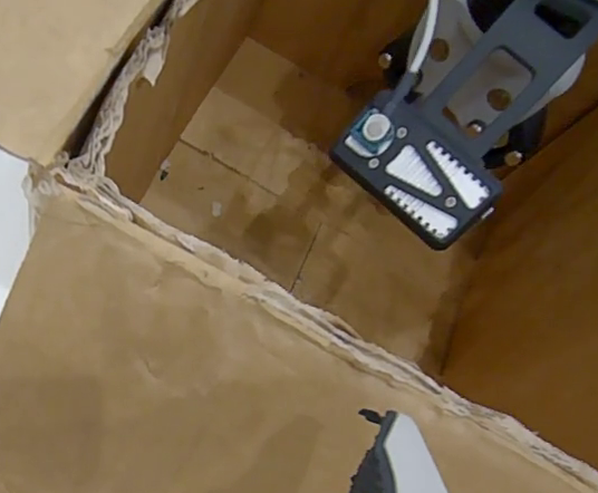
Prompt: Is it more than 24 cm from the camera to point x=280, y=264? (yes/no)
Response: Yes

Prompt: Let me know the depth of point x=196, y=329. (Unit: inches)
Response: Point x=196, y=329 sits about 5.8 in away.

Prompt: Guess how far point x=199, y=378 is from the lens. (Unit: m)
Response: 0.149 m, roughly.

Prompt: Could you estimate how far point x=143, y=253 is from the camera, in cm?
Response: Its depth is about 14.2 cm.

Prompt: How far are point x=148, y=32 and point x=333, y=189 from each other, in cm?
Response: Just about 23.8 cm.

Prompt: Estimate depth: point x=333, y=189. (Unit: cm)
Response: 40.9 cm or so.

